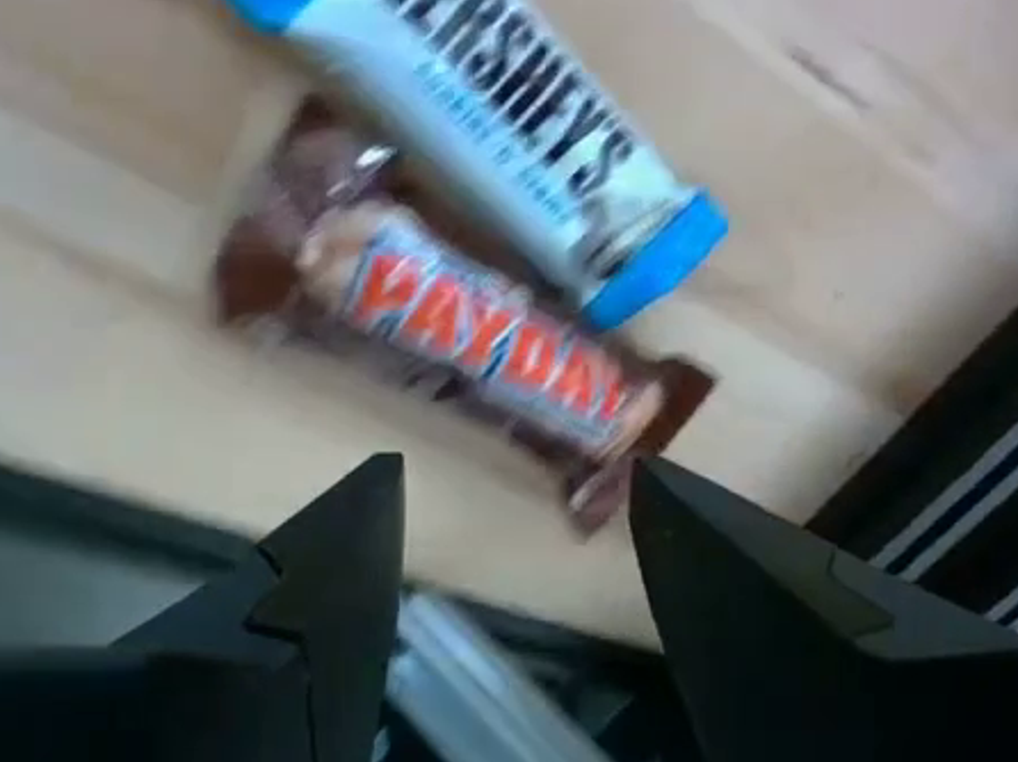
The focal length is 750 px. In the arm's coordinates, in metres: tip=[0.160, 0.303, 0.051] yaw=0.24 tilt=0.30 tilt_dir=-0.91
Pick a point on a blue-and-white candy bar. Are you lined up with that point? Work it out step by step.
Blue-and-white candy bar: at (471, 103)
Where the gripper would land: (503, 357)
Offset right in the image ≈ -0.004 m
Offset up in the image ≈ 0.042 m
Image right, in the arm's axes = (cos(yaw), sin(yaw)) = (cos(0.24), sin(0.24)) = (0.971, 0.238)
Image up, in the arm's axes = (-sin(yaw), cos(yaw)) = (-0.238, 0.971)
Move = offset right × image right + offset up × image up = -0.004 × (0.971, 0.238) + 0.042 × (-0.238, 0.971) = (-0.014, 0.040) m
Target = tip + move = (0.160, 0.303) + (-0.014, 0.040) = (0.146, 0.343) m
Distance to move = √((-0.014)² + 0.040²) = 0.042 m
Lined up (within 0.02 m)? 0.042 ≥ 0.02, so no
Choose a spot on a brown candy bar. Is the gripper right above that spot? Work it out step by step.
Brown candy bar: at (462, 338)
Where the gripper would land: (503, 357)
Offset right in the image ≈ -0.007 m
Offset up in the image ≈ 0.004 m
Image right, in the arm's axes = (cos(yaw), sin(yaw)) = (cos(0.24), sin(0.24)) = (0.971, 0.238)
Image up, in the arm's axes = (-sin(yaw), cos(yaw)) = (-0.238, 0.971)
Move = offset right × image right + offset up × image up = -0.007 × (0.971, 0.238) + 0.004 × (-0.238, 0.971) = (-0.008, 0.002) m
Target = tip + move = (0.160, 0.303) + (-0.008, 0.002) = (0.152, 0.305) m
Distance to move = √((-0.008)² + 0.002²) = 0.008 m
Lined up (within 0.02 m)? 0.008 < 0.02, so yes
